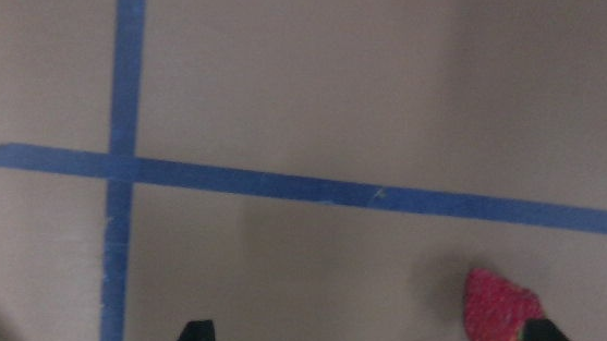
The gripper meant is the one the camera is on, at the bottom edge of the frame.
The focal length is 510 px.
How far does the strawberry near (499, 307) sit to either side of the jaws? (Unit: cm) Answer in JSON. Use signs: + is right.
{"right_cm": 5.2}

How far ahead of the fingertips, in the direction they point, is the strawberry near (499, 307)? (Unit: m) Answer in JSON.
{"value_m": 0.035}

